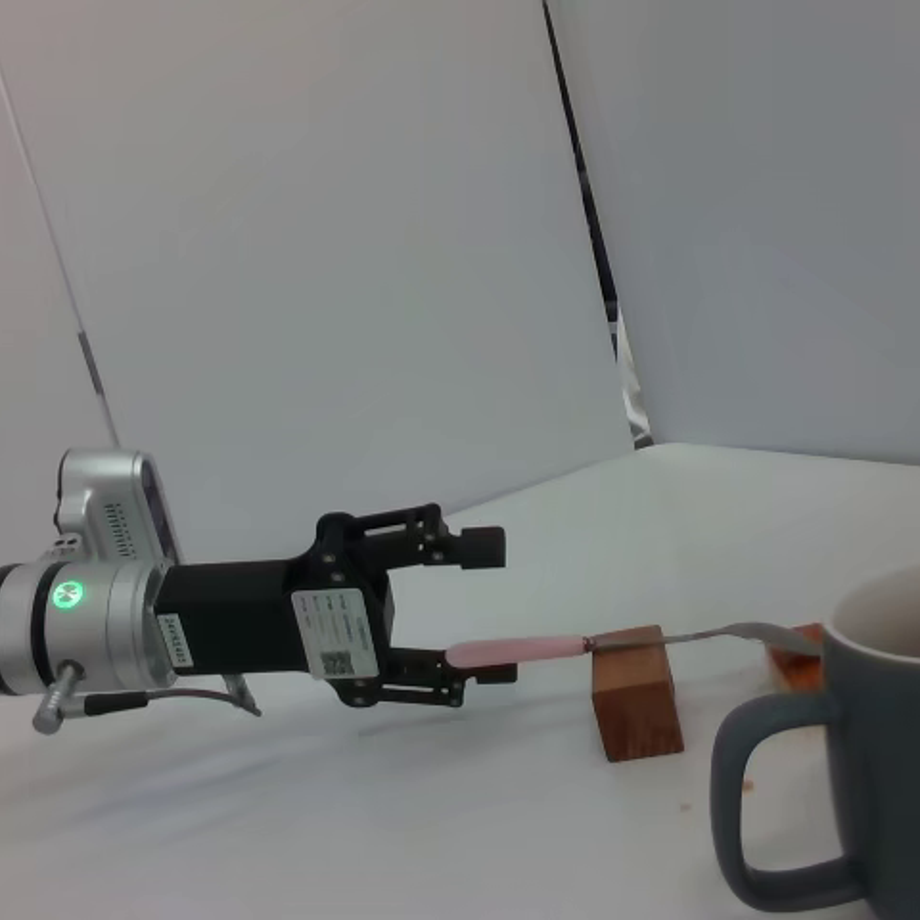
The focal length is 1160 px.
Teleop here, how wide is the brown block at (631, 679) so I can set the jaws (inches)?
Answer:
1.2 inches
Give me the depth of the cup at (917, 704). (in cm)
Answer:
27.3 centimetres
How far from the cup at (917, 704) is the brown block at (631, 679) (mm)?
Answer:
178 millimetres
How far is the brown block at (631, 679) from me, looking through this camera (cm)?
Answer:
44.5 centimetres
